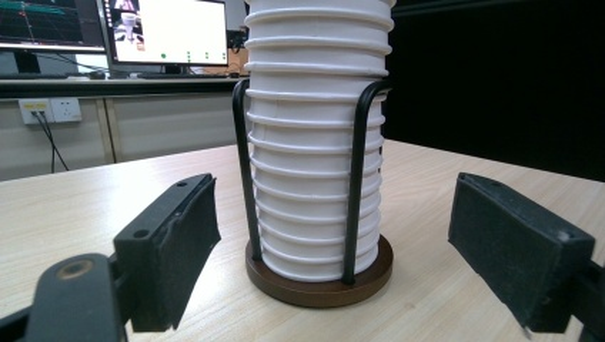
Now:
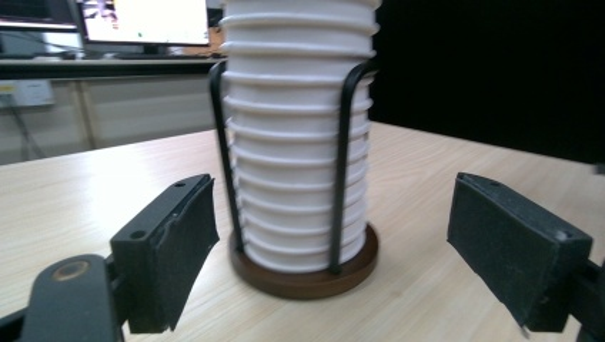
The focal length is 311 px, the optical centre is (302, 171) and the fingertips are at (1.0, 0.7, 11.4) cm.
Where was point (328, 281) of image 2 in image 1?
[342, 290]
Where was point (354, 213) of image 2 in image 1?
[368, 224]
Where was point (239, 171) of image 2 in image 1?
[257, 182]
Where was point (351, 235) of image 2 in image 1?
[365, 247]
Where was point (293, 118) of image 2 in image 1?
[310, 133]
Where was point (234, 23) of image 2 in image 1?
[257, 45]
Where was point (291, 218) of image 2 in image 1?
[307, 228]
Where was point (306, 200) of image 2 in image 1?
[321, 210]
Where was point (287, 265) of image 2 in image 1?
[302, 274]
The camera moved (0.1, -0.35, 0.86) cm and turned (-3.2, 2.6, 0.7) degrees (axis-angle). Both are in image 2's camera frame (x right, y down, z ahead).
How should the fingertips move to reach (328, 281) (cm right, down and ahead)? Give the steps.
Same point in image 1: (342, 290)
Lens distortion: small
With the camera's turn undone = (342, 290) rotated by (3.2, -2.6, -0.7) degrees = (328, 270)
Shift in y = 270 − 281 = -11 px
Pixels from centre = 270 − 171 = 99 px
Depth = (focal length × move down − pixels from centre × move ahead) ÷ shift = (311 × (-0.35) − 99 × 0.86) ÷ (-11) = (-108.85 − 85.14) ÷ (-11) = -193.99 ÷ (-11) = 17.6 cm
Right of the camera = (x − centre x) × depth ÷ focal length = (328 − 302) × 17.6 ÷ 311 = 1.5 cm
Down from the camera = (y − centre y) × depth ÷ focal length = (281 − 171) × 17.6 ÷ 311 = 6.2 cm
From the fingertips = (right, down, depth) − fingertips = (1.5, 6.2, 17.6) − (1.0, 0.7, 11.4) = (0.5, 5.5, 6.2) cm
Between the fingers? no
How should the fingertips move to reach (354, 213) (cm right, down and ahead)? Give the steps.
Same point in image 1: (368, 224)
Lens distortion: small
With the camera's turn undone = (368, 224) rotated by (3.2, -2.6, -0.7) degrees = (353, 205)
Shift in y = 205 − 213 = -8 px, too small to triangulate
Depth ≈ 19.1 cm
Right of the camera = (x − centre x) × depth ÷ focal length = (354 − 302) × 19.1 ÷ 311 = 3.2 cm
Down from the camera = (y − centre y) × depth ÷ focal length = (213 − 171) × 19.1 ÷ 311 = 2.6 cm
From the fingertips = (right, down, depth) − fingertips = (3.2, 2.6, 19.1) − (1.0, 0.7, 11.4) = (2.2, 1.9, 7.7) cm
Between the fingers? no
